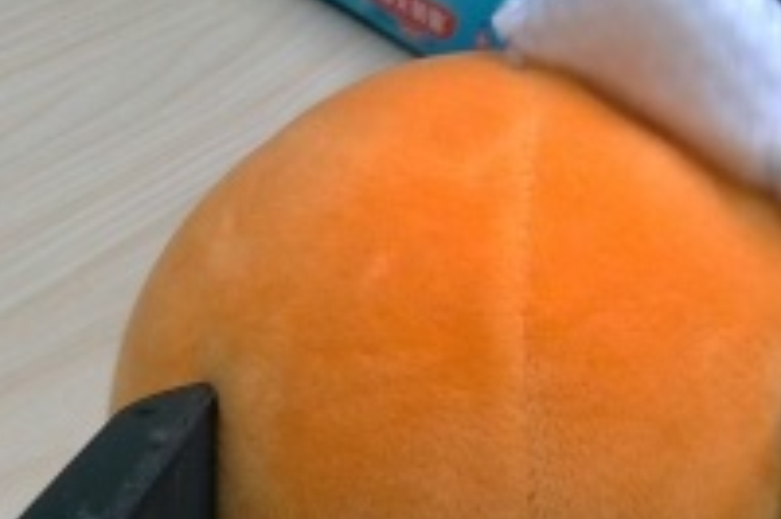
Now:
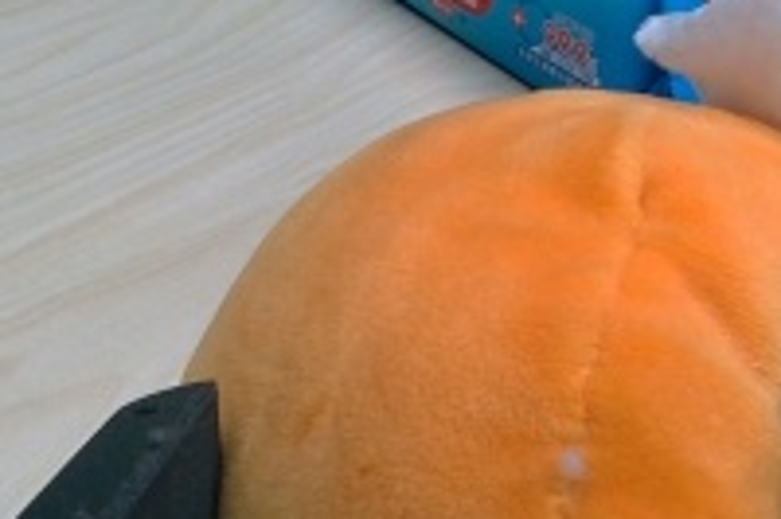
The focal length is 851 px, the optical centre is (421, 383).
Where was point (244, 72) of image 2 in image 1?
[212, 120]
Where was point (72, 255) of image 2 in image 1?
[31, 328]
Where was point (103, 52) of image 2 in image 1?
[75, 114]
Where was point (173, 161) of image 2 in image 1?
[136, 222]
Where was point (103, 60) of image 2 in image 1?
[75, 122]
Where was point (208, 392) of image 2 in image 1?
on the gripper
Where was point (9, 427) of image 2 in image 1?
out of view
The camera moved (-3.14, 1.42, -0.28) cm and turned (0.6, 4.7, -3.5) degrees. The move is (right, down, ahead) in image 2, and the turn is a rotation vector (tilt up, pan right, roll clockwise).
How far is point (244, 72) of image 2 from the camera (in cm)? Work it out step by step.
Match in image 1: (212, 120)
Lens distortion: small
With the camera's turn undone = (212, 120) rotated by (-0.6, -4.7, 3.5) degrees = (154, 109)
Shift in x = 154 - 244 = -90 px
Pixels from centre = 154 - 421 = -267 px
Depth = (focal length × move right - pixels from centre × move ahead) / shift = (851 × (-3.14) - (-267) × (-0.28)) / (-90) = (-2672.14 - 74.76) / (-90) = -2746.9 / (-90) = 30.5 cm
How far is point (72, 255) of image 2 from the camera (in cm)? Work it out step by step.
Match in image 1: (31, 328)
Lens distortion: small
With the camera's turn undone = (31, 328) rotated by (-0.6, -4.7, 3.5) degrees = (-53, 308)
Shift in x = -53 - 72 = -125 px
Pixels from centre = -53 - 421 = -474 px
Depth = (focal length × move right - pixels from centre × move ahead) / shift = (851 × (-3.14) - (-474) × (-0.28)) / (-125) = (-2672.14 - 132.72) / (-125) = -2804.86 / (-125) = 22.4 cm
